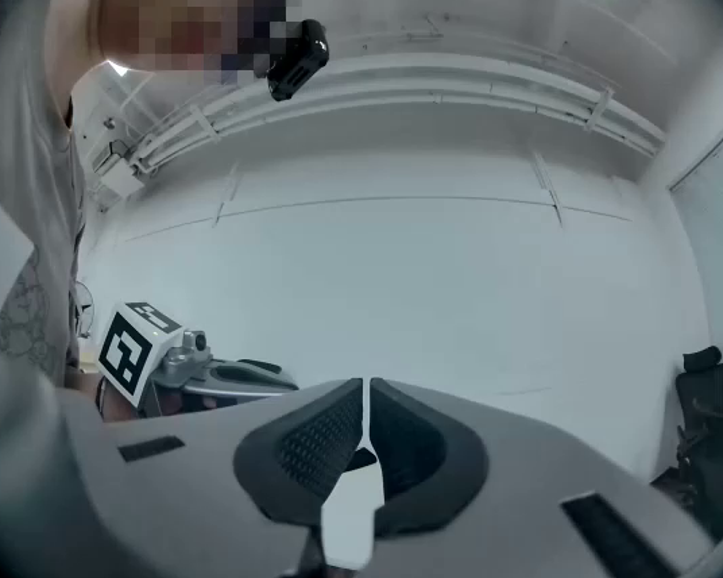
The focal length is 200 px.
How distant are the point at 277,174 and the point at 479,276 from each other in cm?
149.2

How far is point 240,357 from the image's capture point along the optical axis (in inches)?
40.47

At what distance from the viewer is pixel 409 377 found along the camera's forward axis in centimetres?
87.0

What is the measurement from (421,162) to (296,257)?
976 millimetres

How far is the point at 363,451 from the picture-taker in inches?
30.40

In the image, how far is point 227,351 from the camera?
104.9 centimetres

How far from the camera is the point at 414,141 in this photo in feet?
3.914

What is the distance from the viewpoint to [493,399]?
0.768m

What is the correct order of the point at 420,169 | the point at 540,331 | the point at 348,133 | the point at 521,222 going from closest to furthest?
the point at 540,331 → the point at 521,222 → the point at 420,169 → the point at 348,133

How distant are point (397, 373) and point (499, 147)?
161.4 cm

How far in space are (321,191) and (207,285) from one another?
993 millimetres

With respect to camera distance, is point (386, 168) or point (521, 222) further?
point (386, 168)

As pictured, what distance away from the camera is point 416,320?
92.7cm

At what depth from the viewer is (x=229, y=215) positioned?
52.08 inches

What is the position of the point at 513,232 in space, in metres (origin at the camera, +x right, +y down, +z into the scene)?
(0.836, -0.306, 0.939)

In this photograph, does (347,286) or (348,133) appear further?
(348,133)

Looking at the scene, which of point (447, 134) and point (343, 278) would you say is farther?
point (447, 134)

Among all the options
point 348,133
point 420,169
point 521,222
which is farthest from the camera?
point 348,133

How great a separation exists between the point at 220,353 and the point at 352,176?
1352 millimetres

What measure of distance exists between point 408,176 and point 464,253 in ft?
1.927

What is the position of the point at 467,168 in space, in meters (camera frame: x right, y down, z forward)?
(0.666, -0.763, 1.078)

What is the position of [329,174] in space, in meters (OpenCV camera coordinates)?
(-0.214, -0.751, 1.231)

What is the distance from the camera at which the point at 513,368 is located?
78.3 centimetres
